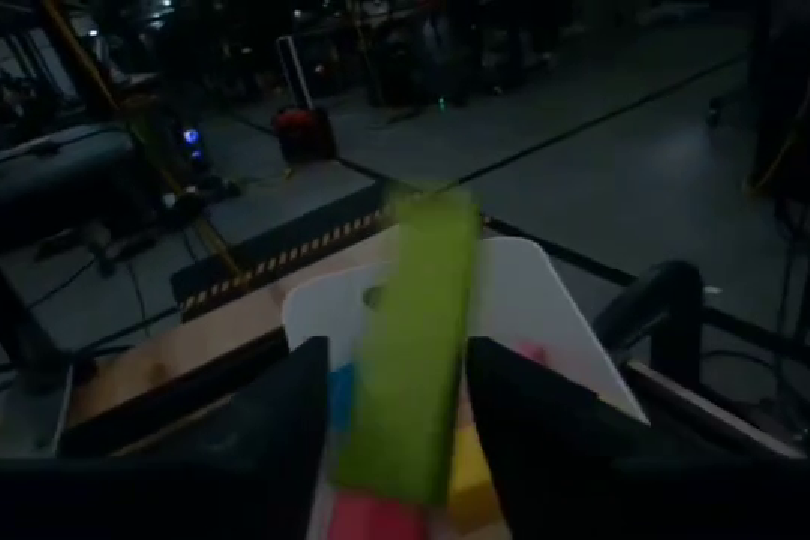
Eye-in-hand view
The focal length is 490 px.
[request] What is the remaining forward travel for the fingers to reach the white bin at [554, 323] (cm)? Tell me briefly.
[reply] 10.2 cm.
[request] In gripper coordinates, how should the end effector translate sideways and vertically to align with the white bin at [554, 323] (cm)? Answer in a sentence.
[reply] It's 7.9 cm to the right and 4.3 cm down.
